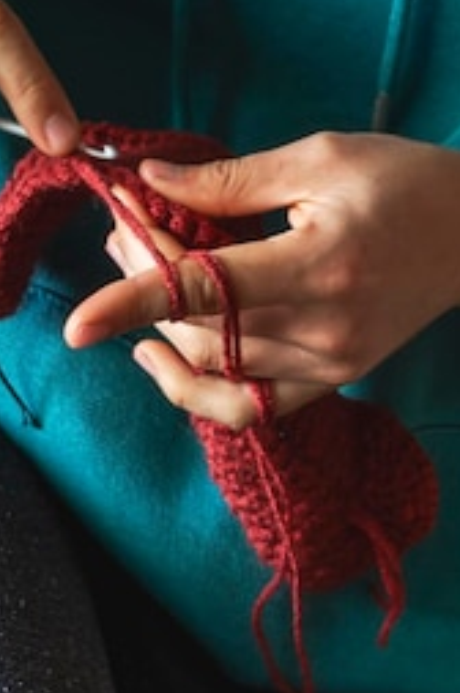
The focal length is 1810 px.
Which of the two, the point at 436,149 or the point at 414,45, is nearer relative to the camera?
the point at 436,149

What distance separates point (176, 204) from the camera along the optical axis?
2.27 ft

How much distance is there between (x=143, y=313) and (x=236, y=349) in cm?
5

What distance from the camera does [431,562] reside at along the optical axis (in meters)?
0.92

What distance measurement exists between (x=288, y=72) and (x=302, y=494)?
0.24 m

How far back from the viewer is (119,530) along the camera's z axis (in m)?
0.89

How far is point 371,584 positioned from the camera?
0.92 m

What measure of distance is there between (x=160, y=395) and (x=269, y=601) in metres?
0.12

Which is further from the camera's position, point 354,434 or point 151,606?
point 151,606

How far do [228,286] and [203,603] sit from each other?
283 mm

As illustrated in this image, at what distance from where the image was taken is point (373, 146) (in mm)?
719

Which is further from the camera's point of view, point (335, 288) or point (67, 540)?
point (67, 540)

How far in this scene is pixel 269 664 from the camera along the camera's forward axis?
894mm

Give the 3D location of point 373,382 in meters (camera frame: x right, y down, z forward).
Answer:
(0.07, 0.02, 0.91)

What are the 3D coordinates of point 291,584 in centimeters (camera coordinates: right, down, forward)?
(3, 11, 84)

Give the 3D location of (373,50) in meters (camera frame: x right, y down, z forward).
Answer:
(0.07, -0.15, 0.89)

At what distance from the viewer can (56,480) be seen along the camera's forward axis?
0.90m

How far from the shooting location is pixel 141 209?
69 cm

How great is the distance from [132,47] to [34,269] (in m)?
0.14

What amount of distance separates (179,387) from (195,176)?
0.08 metres

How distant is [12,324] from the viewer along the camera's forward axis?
88 centimetres
